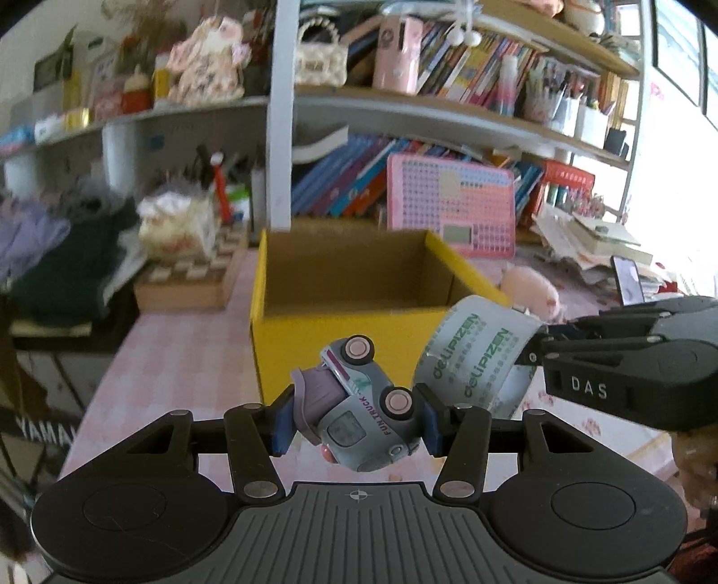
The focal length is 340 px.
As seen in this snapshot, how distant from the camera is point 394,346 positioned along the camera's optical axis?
300 mm

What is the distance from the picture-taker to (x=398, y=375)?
32.2 cm

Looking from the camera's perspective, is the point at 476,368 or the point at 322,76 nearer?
the point at 476,368

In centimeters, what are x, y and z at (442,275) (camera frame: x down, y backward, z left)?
(-4.6, -43.1, -10.8)

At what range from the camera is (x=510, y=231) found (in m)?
0.715

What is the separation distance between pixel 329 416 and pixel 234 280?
1.448 feet

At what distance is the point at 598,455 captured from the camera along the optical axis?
0.060 m

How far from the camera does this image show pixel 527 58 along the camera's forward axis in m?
0.560

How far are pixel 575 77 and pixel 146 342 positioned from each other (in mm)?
983

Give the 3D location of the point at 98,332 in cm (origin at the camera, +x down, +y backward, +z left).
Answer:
(3.1, -37.3, 37.6)

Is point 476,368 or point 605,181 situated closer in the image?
point 476,368

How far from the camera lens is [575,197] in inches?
31.17

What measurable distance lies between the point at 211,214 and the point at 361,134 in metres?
0.362

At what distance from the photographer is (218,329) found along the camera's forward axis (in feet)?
1.375

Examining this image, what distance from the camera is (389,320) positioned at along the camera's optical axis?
0.284 m

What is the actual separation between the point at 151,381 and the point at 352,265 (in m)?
0.311

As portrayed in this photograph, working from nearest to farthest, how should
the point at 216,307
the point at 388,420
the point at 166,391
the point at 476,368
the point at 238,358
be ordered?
the point at 388,420 → the point at 476,368 → the point at 166,391 → the point at 238,358 → the point at 216,307

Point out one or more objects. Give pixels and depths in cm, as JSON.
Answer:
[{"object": "tape roll", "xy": [476, 360], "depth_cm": 14.8}, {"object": "yellow cardboard box", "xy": [287, 346], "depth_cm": 27.8}, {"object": "pink calculator board", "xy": [449, 202], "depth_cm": 67.7}, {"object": "wooden tray", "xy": [189, 279], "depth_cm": 43.3}]
